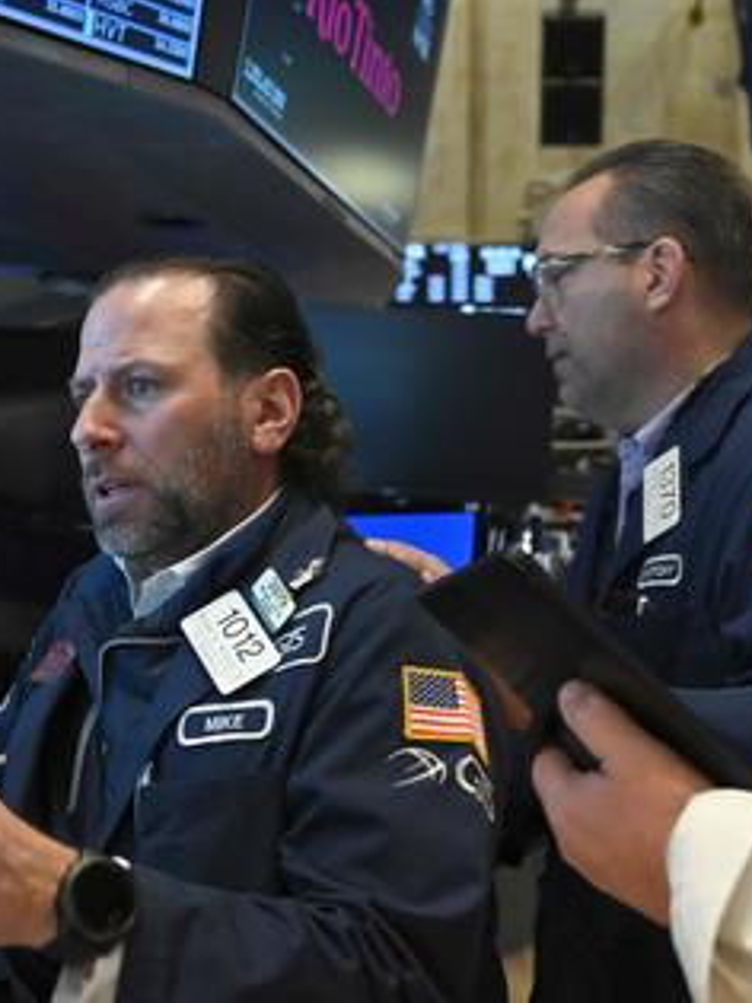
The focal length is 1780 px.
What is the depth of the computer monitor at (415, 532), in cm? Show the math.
Opposite edges: (354, 529), (478, 527)
Real size ~ 29.8 cm
Size in the image = sqrt((478 - 354)**2 + (529 - 527)**2) = 124 px
Distance = focal length * real size / size in the image = 1780 * 29.8 / 124 = 427.8 cm
